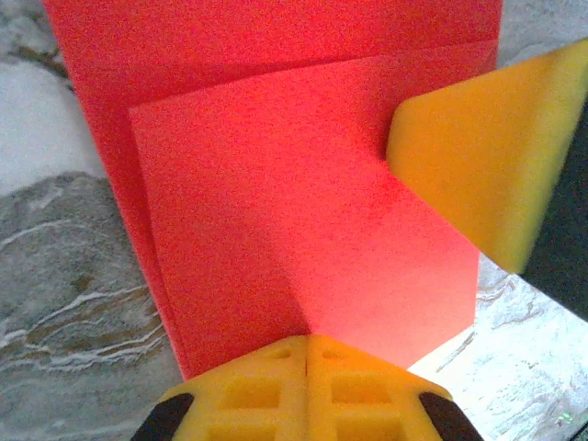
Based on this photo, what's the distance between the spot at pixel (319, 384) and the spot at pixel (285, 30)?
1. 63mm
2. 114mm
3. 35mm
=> 1
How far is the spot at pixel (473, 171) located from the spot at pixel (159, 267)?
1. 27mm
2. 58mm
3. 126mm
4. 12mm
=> 2
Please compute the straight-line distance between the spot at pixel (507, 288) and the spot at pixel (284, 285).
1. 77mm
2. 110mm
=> 2
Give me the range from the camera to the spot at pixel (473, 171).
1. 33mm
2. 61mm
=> 2
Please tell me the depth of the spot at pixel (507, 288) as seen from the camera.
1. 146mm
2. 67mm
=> 1
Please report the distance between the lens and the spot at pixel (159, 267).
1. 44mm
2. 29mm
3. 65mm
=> 3
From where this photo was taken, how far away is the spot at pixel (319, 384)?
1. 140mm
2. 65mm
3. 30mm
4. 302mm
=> 2
